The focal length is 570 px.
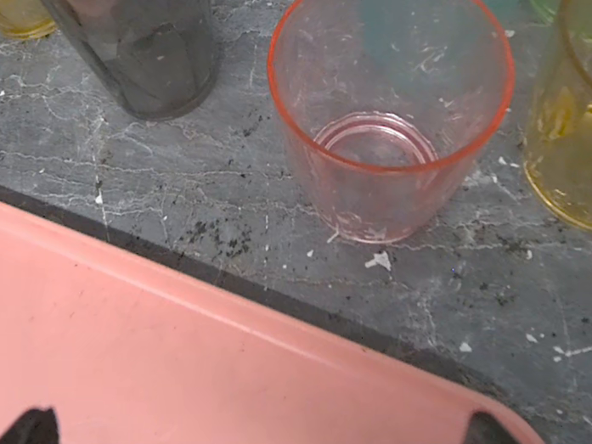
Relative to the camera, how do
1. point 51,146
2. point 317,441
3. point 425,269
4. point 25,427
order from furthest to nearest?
point 51,146 → point 425,269 → point 317,441 → point 25,427

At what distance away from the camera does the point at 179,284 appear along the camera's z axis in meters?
0.255

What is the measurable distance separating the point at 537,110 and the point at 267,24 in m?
0.158

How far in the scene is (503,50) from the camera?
0.193 metres

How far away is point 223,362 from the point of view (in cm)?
25.0

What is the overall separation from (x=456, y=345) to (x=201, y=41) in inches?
6.56

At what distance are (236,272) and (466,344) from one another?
10.1cm

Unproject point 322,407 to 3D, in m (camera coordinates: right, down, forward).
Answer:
(0.009, 0.066, 0.242)

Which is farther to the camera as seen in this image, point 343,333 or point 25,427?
point 343,333

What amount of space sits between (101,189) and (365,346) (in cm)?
14.4

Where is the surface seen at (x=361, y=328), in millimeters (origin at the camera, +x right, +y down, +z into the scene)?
(26, 40, 255)

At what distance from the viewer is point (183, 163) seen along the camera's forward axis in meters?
0.287

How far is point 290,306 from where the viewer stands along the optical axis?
25.9 cm

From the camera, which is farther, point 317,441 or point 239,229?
point 239,229

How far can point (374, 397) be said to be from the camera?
0.242 meters

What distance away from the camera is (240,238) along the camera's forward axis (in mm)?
272

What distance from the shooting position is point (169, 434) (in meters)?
0.241

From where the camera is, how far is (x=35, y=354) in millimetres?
254

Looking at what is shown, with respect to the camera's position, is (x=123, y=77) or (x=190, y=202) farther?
(x=190, y=202)

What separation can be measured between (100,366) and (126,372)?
12mm

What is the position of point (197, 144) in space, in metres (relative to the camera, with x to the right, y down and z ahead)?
(-0.052, -0.038, 0.291)

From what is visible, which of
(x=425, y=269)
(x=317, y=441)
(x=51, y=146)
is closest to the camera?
(x=317, y=441)

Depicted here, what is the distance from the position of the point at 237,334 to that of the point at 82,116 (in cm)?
14.1
